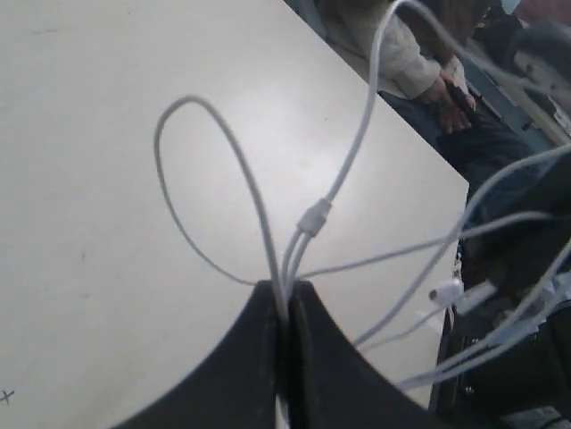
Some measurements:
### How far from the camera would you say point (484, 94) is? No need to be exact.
~158 cm

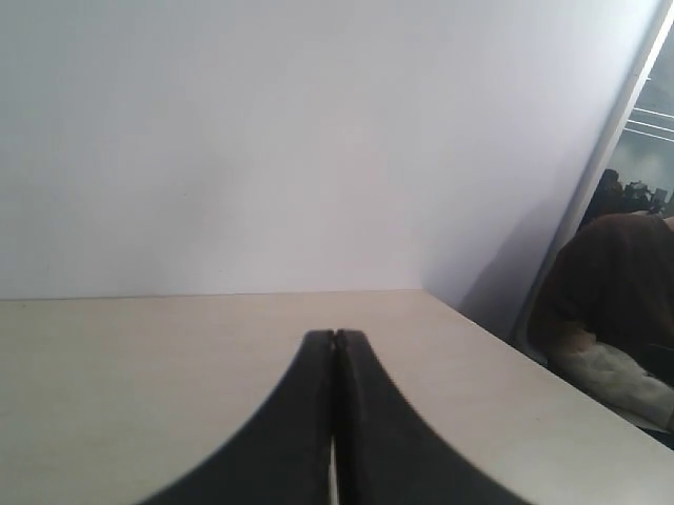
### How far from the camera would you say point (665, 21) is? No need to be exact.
~124 cm

